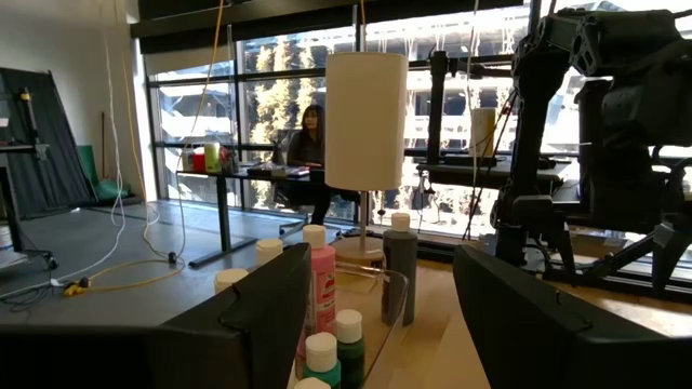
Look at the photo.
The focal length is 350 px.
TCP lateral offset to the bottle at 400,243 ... right: 2.3 in
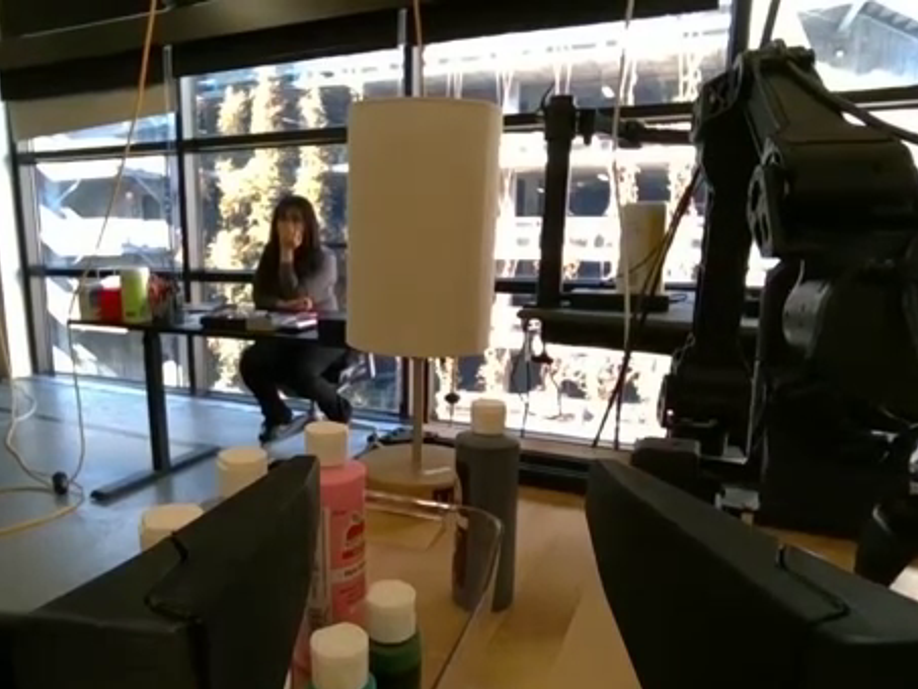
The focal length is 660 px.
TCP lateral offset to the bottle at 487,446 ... right: 2.3 in
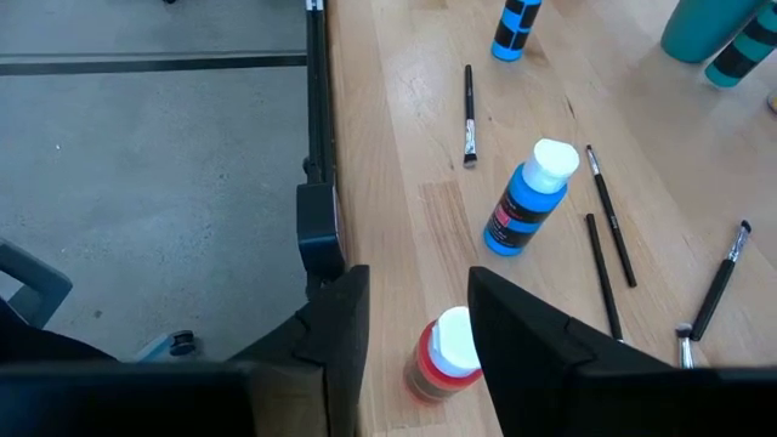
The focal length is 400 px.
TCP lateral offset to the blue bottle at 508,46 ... right: 4.6 in
